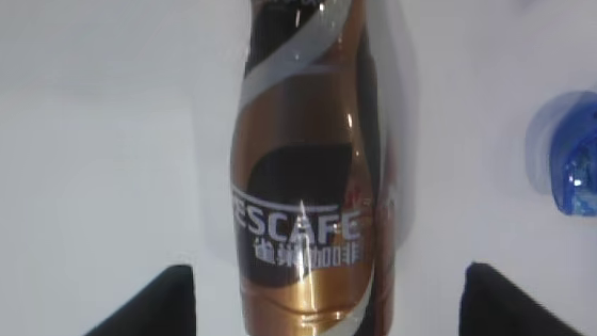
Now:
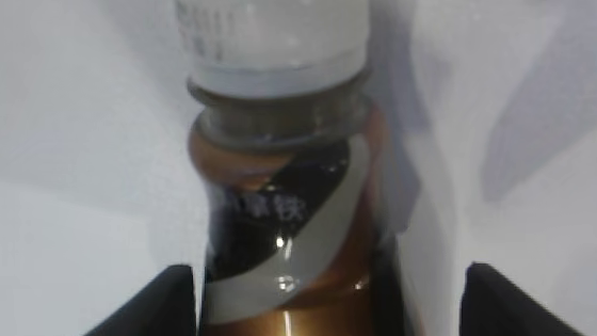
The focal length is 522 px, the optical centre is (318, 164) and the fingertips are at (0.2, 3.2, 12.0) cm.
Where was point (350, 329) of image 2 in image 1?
[342, 93]
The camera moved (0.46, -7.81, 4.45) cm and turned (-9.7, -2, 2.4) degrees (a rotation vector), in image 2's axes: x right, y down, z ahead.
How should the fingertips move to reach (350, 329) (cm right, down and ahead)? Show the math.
Same point in image 1: (342, 93)
Lens distortion: small
Corrected for the turn = (342, 93) rotated by (9.7, 2, -2.4) degrees = (357, -2)
Parallax in y = -2 - 329 = -331 px
Pixels from centre = -2 - 164 = -166 px
Depth = (focal length * move down - pixels from centre * move ahead) / parallax = (522 * (-7.81) - (-166) * 4.45) / (-331) = (-4076.82 - (-738.7)) / (-331) = -3338.12 / (-331) = 10.1 cm
Right of the camera = (x - centre x) * depth / focal length = (350 - 318) * 10.1 / 522 = 0.6 cm
Down from the camera = (y - centre y) * depth / focal length = (329 - 164) * 10.1 / 522 = 3.2 cm
Offset = (right, down, depth) - fingertips = (0.6, 3.2, 10.1) - (0.2, 3.2, 12.0) = (0.4, 0.0, -1.9) cm
If I closed now, would that point be between the fingertips? yes
